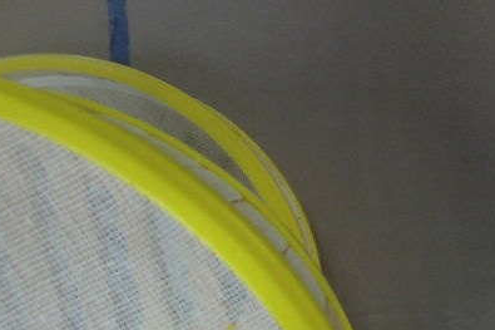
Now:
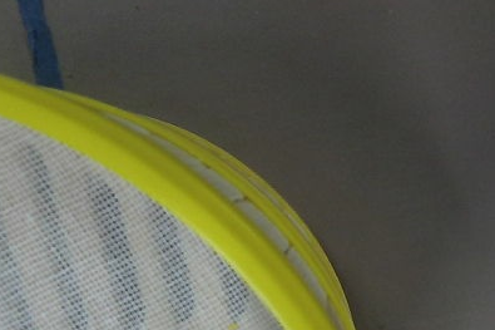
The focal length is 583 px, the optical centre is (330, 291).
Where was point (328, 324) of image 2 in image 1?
moved
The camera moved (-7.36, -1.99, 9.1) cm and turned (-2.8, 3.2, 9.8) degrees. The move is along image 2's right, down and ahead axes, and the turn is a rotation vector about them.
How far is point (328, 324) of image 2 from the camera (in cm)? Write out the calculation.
Match in image 1: it moved, so can't triangulate
Estimated depth ≈ 12.2 cm
